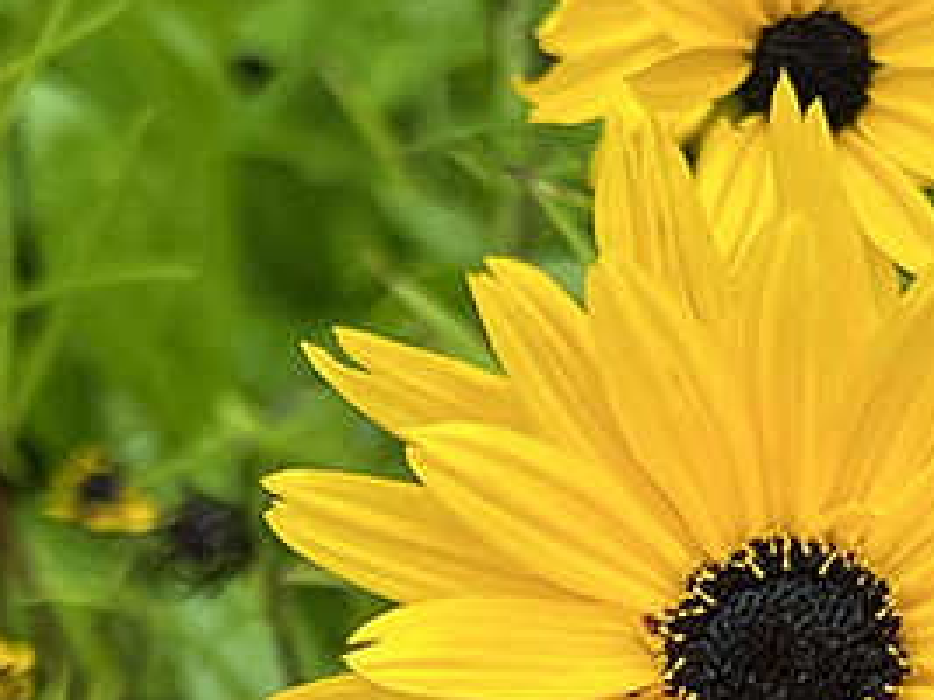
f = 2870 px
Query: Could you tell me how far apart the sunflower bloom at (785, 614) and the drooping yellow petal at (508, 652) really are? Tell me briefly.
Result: About 2.0 cm, straight-line.
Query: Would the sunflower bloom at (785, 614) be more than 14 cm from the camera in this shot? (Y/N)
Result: Y
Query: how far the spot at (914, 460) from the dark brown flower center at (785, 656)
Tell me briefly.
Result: Around 1.6 cm.
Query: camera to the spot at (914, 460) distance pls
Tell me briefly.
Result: 18.9 cm or so.
